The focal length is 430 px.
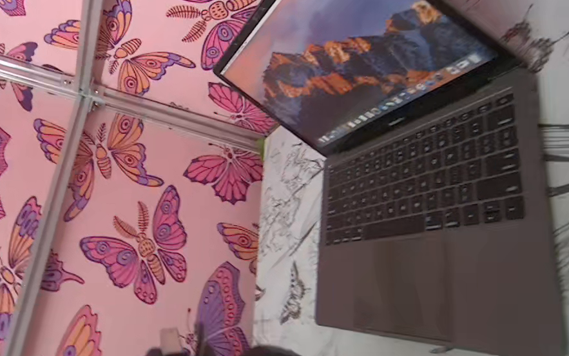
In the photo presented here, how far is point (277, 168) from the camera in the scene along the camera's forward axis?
0.83 m

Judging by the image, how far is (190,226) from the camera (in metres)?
0.86

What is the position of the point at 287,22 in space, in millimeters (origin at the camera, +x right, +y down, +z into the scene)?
(1, -158, 470)

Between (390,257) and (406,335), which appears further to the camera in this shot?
(390,257)

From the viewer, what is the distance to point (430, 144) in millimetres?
489

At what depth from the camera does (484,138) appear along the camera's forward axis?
0.43m

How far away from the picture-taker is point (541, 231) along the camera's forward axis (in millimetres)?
378

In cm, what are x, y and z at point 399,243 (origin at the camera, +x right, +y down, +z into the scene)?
(11.1, 6.0, 50.3)

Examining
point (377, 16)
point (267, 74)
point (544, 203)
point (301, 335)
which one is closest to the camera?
point (544, 203)

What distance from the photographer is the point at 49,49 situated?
28.25 inches

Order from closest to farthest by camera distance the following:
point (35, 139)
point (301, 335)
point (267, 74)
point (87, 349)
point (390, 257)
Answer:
1. point (390, 257)
2. point (267, 74)
3. point (301, 335)
4. point (87, 349)
5. point (35, 139)

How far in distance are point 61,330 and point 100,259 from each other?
4.95 inches

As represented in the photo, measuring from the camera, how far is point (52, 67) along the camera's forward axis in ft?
2.51

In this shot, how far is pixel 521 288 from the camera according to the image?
0.38 meters

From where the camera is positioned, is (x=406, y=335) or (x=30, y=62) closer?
(x=406, y=335)

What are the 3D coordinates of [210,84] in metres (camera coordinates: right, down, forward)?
(-0.143, -0.167, 0.807)

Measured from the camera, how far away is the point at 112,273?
0.76 meters

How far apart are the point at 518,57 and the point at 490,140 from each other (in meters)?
0.07

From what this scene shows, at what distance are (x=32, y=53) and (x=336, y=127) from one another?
57.7cm

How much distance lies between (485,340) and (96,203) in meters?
0.64

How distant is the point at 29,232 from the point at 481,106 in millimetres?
699

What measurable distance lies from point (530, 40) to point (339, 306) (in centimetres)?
32.6

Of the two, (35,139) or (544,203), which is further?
(35,139)
